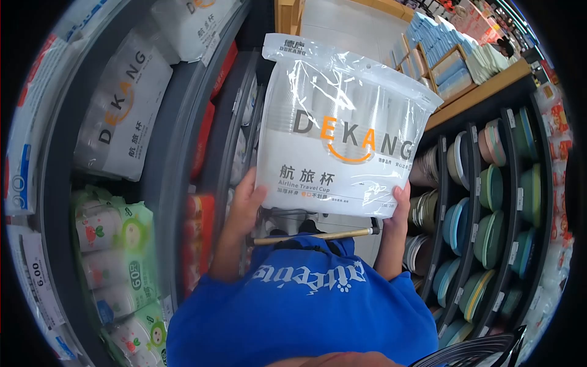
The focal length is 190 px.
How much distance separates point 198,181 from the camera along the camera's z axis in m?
0.621

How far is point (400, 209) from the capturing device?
0.339 meters

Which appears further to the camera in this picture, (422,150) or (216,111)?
(422,150)

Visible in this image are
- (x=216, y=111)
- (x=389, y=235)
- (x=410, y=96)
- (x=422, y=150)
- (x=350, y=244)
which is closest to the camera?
(x=410, y=96)

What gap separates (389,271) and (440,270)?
0.950 metres

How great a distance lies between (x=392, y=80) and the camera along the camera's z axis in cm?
25.8

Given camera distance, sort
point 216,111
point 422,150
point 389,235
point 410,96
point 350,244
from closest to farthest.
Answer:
1. point 410,96
2. point 389,235
3. point 216,111
4. point 350,244
5. point 422,150

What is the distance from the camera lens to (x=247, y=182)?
335mm

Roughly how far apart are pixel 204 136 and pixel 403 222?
0.657 metres

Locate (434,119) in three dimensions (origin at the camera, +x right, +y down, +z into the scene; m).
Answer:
(0.993, -0.495, 0.961)

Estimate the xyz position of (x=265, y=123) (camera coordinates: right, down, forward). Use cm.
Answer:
(-4.1, -10.5, 28.1)

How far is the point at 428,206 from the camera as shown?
118.2 centimetres

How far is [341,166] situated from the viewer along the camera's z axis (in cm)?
28.5

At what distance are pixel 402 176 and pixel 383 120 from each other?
0.111 metres

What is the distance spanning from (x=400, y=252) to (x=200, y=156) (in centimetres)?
68.6

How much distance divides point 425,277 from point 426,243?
0.876ft

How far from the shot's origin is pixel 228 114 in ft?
2.030

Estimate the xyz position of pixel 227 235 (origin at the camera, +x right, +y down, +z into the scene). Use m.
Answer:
(-0.122, 0.084, 0.335)

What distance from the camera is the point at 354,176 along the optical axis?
11.59 inches

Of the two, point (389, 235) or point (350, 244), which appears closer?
point (389, 235)

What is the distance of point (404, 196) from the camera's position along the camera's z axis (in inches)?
12.41

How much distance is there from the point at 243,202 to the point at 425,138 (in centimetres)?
147.6
